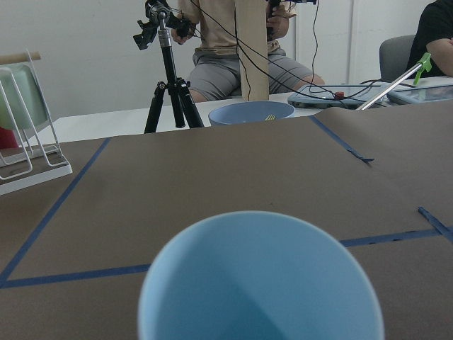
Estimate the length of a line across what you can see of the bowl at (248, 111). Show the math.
Real size: about 19.9 cm
Opposite edges: (208, 116), (293, 106)
Size in pixels = sqrt((293 - 208)^2 + (116 - 106)^2) = 86 px
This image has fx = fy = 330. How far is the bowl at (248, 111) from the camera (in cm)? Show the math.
Depth = focal length * real size / size in pixels = 330 * 19.9 / 86 = 76.4 cm
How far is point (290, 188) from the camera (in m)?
0.40
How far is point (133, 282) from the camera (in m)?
0.28
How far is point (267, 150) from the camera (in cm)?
51.4
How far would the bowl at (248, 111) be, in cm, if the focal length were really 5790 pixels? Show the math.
Depth = focal length * real size / size in pixels = 5790 * 19.9 / 86 = 1339.8 cm
